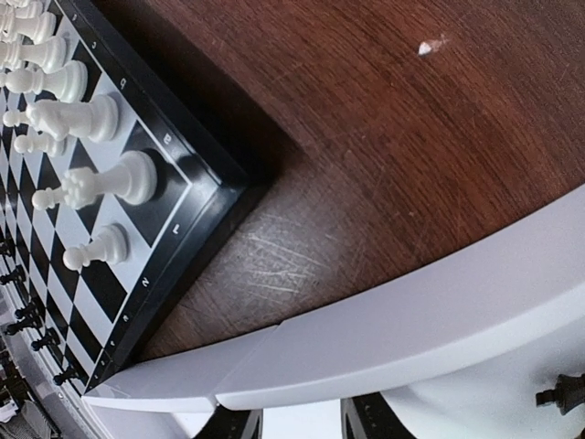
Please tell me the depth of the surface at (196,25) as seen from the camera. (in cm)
9.2
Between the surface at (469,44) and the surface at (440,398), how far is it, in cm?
10.6
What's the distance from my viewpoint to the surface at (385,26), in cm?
7.0
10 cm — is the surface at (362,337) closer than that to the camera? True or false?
true
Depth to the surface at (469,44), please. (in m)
0.062
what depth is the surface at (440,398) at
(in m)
0.083
